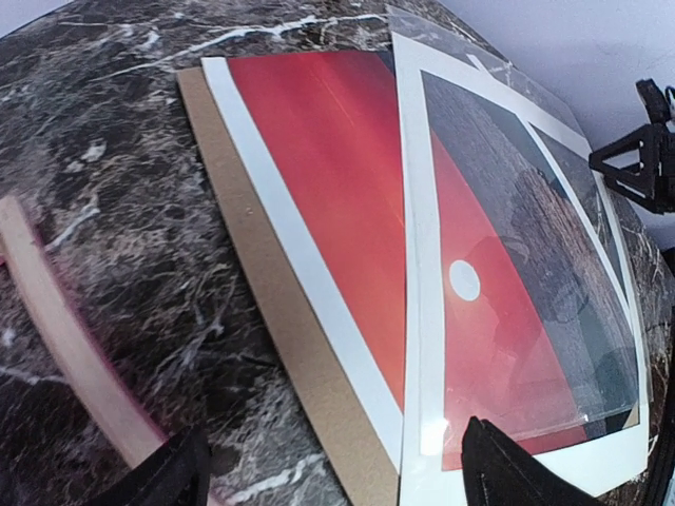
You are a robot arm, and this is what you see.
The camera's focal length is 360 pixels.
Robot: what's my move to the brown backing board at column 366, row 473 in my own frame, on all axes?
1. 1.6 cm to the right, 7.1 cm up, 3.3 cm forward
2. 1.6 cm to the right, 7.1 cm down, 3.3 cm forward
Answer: 2
